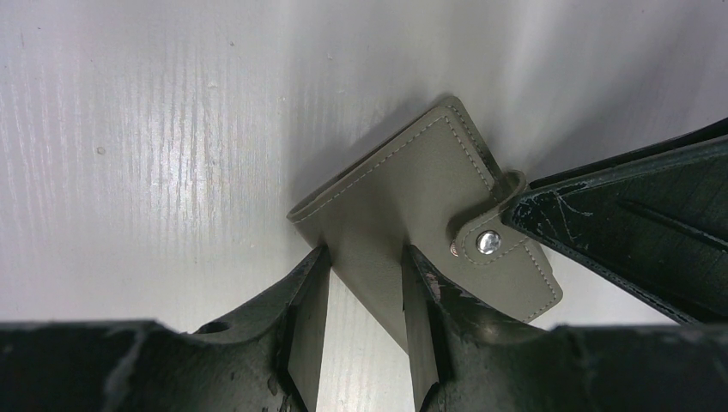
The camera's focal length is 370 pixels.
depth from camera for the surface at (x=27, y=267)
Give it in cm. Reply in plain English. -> Looking through the camera, the surface at (x=27, y=267) is about 13.4 centimeters away.
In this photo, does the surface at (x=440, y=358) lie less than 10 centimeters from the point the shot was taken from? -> yes
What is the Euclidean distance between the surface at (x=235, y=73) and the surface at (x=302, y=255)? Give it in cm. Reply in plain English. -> The distance separating the surface at (x=235, y=73) and the surface at (x=302, y=255) is roughly 7.4 centimeters.
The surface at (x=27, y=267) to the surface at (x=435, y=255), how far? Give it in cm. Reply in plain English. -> Going straight from the surface at (x=27, y=267) to the surface at (x=435, y=255) covers 15.4 centimeters.
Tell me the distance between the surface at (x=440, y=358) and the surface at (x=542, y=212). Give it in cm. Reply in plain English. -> The segment joining the surface at (x=440, y=358) and the surface at (x=542, y=212) has a length of 8.1 centimeters.
